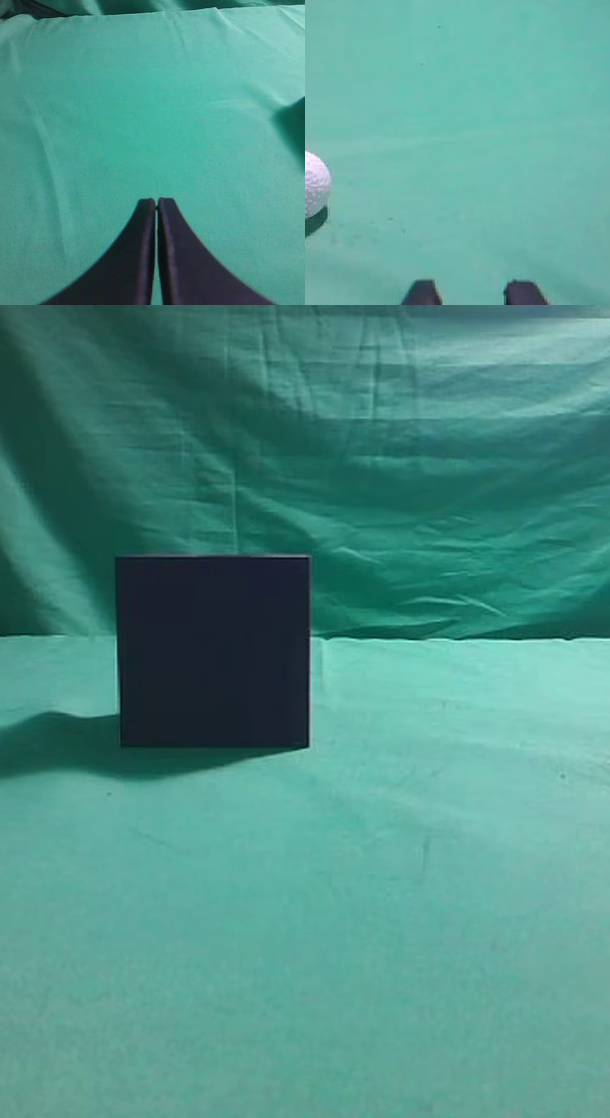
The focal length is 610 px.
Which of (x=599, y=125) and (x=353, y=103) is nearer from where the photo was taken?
(x=599, y=125)

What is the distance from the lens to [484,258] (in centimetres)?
30.1

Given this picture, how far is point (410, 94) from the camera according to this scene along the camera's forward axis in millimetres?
432

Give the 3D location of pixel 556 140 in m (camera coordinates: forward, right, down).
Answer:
(0.364, 0.059, -0.007)

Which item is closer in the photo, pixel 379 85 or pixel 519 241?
pixel 519 241

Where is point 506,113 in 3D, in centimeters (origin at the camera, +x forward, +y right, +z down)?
(39.6, 3.2, -2.6)

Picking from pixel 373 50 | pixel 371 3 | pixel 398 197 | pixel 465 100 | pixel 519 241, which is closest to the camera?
pixel 519 241

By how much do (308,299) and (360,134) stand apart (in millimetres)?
134

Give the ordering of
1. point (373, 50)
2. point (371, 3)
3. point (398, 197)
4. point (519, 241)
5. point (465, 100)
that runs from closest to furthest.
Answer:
point (519, 241) < point (398, 197) < point (465, 100) < point (373, 50) < point (371, 3)

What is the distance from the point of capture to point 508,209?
325 millimetres

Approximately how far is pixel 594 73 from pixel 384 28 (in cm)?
19.5

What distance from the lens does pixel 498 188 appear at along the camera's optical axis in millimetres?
340

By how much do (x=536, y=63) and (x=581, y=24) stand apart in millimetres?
63

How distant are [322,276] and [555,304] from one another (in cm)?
11.6

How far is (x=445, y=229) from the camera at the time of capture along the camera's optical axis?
1.051 ft

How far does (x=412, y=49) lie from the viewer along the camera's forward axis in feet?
1.593

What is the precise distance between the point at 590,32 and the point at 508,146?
5.74 inches

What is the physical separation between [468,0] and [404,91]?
0.480ft

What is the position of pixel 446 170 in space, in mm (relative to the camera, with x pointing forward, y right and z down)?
(358, -6, 11)

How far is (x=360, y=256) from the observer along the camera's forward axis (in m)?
0.314

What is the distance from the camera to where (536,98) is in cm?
40.3

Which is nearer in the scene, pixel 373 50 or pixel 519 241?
pixel 519 241

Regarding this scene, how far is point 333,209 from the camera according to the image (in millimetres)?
347
